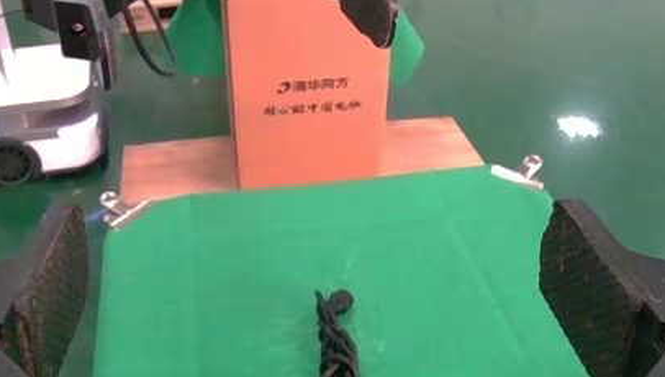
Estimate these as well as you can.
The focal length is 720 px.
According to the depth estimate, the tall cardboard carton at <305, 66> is 1.77 meters from the camera.
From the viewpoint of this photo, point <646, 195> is 1.96 meters away.
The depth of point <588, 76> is 2.51 meters.
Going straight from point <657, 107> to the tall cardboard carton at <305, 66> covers 1.24 meters.
